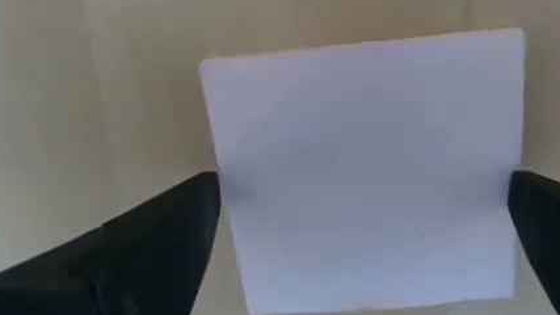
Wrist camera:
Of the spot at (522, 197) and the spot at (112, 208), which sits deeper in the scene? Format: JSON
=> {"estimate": "spot at (112, 208)"}
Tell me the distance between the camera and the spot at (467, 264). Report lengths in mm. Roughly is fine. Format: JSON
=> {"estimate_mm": 115}
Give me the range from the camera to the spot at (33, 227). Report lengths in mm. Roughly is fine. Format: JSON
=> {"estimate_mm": 131}
